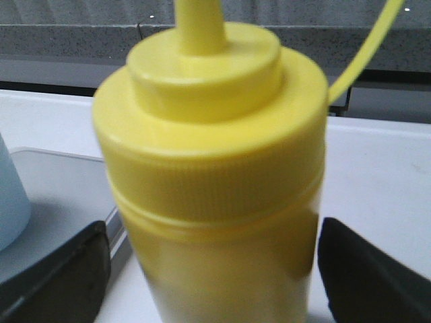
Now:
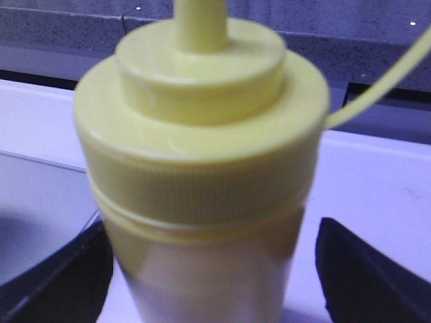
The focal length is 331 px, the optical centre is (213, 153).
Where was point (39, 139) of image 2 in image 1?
[69, 140]
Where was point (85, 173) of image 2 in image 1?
hidden
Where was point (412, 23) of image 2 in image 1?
[406, 9]
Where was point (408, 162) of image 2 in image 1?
[413, 141]
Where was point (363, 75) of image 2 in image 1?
hidden
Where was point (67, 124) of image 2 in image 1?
[93, 126]
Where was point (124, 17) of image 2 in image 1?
[139, 25]
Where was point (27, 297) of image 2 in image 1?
on the gripper
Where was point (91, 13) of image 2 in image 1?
[110, 24]
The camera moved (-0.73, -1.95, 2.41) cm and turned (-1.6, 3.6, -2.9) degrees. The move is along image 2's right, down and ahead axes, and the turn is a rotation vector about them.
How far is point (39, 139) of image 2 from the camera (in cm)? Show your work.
Same point in image 1: (69, 140)
Lens distortion: small
With the camera's turn undone = (69, 140) rotated by (1.6, -3.6, 2.9) degrees = (44, 122)
Disparity in y = 122 - 139 = -17 px
Pixels from centre = 122 - 153 = -31 px
Depth = (focal length × move down - pixels from centre × move ahead) / disparity = (331 × (-1.95) - (-31) × 2.41) / (-17) = (-645.45 - (-74.71)) / (-17) = -570.74 / (-17) = 33.6 cm
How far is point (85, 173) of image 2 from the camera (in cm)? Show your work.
Same point in image 1: hidden, so can't triangulate
Estimated depth ≈ 24.8 cm
